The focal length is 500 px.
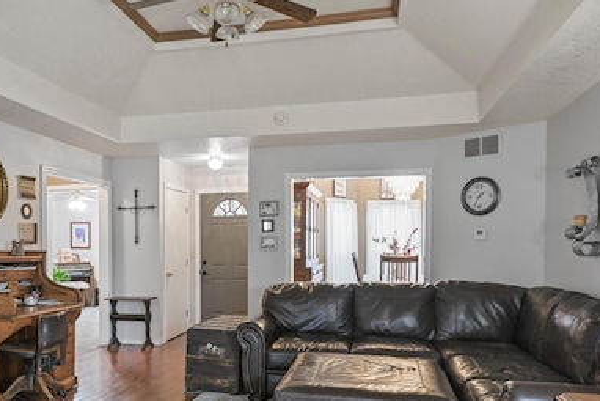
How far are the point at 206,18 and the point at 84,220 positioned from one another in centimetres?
912

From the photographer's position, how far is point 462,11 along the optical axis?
11.3 ft

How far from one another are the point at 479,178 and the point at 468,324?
5.35 ft

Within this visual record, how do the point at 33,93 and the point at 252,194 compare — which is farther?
the point at 252,194

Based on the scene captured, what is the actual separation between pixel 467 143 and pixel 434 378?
115 inches

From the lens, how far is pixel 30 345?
3.68 metres

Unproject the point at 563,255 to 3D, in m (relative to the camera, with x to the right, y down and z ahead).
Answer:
(2.21, 0.47, 4.40)

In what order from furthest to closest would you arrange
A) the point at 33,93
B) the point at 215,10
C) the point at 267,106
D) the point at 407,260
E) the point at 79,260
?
the point at 79,260, the point at 407,260, the point at 267,106, the point at 33,93, the point at 215,10

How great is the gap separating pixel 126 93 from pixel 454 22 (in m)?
3.09

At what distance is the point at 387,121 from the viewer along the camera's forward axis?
4.84 metres

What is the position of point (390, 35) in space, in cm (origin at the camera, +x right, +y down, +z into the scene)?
(72, -133, 411)

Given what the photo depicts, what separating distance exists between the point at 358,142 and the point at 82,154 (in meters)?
3.13

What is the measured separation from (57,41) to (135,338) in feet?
12.3

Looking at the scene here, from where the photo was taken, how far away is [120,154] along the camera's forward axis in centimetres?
594

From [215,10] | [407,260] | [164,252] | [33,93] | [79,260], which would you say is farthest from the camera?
[79,260]

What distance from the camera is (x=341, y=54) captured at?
4.32 meters

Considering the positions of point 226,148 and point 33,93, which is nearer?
point 33,93

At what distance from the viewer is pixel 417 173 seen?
17.9ft

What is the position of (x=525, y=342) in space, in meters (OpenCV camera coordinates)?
(1.67, 1.06, 3.84)

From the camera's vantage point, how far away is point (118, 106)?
5010 millimetres

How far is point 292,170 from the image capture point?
571 centimetres

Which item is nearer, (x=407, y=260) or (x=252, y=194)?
(x=252, y=194)

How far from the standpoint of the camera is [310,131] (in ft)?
16.4
